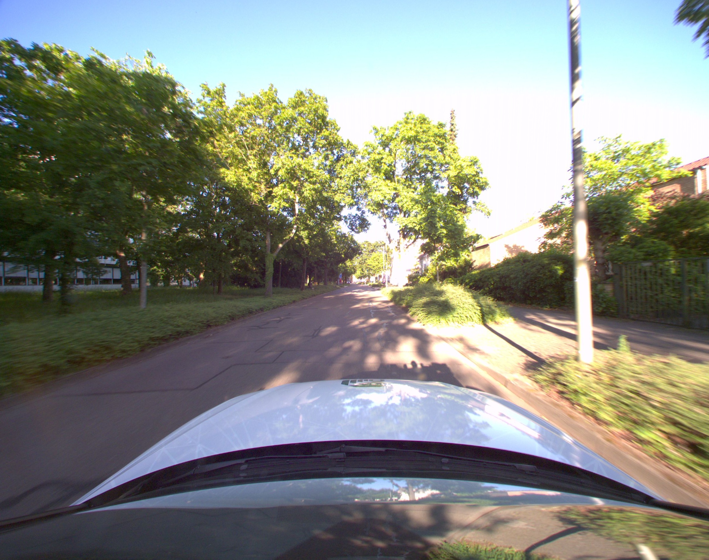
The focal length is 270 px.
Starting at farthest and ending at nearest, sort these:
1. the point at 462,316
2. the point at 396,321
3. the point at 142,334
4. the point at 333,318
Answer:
the point at 333,318
the point at 396,321
the point at 462,316
the point at 142,334

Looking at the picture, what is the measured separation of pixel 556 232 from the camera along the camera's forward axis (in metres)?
12.6

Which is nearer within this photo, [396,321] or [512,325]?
[512,325]

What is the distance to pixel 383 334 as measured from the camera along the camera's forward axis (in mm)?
7556

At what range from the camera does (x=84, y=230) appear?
9.46m

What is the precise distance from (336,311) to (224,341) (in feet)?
21.9

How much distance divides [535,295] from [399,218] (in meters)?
6.97

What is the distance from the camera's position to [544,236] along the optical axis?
538 inches

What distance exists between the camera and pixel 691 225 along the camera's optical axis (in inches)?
323

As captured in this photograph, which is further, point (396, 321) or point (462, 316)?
point (396, 321)

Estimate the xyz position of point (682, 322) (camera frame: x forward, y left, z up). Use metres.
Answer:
(6.41, -7.80, -1.05)

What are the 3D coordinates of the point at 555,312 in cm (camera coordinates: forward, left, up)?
(971, -719, -122)

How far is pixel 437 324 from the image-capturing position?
8.47 m

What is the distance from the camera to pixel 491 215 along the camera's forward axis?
20.8 meters

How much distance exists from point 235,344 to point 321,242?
24.8m

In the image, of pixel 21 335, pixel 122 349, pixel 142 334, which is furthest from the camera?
pixel 142 334

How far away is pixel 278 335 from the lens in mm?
7825

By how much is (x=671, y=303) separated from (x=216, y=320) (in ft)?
43.0

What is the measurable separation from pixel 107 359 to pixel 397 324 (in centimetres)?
751

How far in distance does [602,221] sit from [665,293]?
2695 millimetres

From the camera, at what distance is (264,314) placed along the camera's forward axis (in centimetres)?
1318

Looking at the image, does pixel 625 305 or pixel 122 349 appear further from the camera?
pixel 625 305

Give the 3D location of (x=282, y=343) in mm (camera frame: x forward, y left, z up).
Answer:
(6764, 1962, -1631)
